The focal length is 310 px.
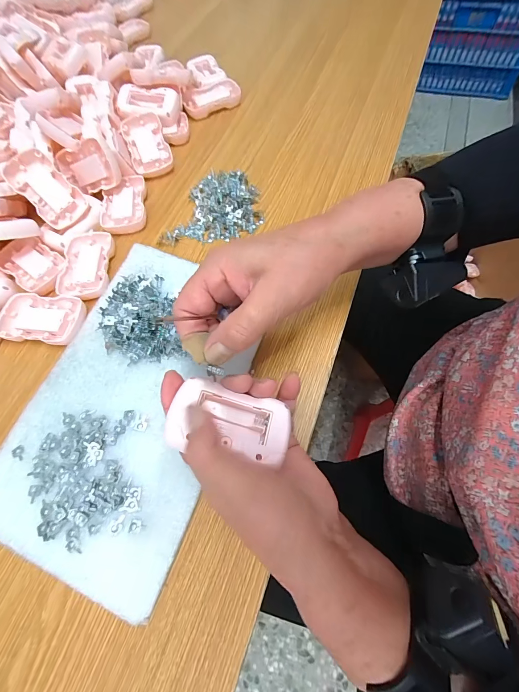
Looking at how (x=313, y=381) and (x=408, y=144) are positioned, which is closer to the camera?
(x=313, y=381)

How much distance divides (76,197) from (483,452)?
49.6 centimetres

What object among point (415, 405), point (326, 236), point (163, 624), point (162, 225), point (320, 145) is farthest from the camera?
point (320, 145)

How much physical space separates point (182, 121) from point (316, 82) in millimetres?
236

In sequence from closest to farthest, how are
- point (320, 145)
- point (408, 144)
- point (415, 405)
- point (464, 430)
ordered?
point (464, 430) → point (415, 405) → point (320, 145) → point (408, 144)

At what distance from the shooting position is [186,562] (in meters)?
0.236

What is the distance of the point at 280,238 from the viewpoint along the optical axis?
194 millimetres

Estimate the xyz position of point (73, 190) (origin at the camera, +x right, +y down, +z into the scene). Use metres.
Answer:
(-0.228, -0.190, 0.374)

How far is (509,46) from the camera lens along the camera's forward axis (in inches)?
56.18

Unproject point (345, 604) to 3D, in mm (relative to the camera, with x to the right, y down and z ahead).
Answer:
(49, 146, 173)

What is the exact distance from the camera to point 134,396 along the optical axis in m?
0.287

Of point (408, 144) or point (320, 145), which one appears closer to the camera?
point (320, 145)

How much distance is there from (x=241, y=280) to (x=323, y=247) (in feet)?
0.189

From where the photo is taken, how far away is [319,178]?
408 mm

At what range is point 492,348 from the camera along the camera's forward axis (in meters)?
0.274

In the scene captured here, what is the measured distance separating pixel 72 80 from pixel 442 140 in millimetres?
1714

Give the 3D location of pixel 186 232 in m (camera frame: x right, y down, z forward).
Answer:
(-0.090, -0.141, 0.379)

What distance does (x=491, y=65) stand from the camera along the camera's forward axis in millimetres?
1506

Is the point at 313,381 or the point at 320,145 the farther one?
the point at 320,145

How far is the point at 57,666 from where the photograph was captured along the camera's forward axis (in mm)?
218

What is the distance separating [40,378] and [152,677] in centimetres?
26.8

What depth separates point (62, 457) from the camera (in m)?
0.268

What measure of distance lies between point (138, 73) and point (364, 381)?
961 mm
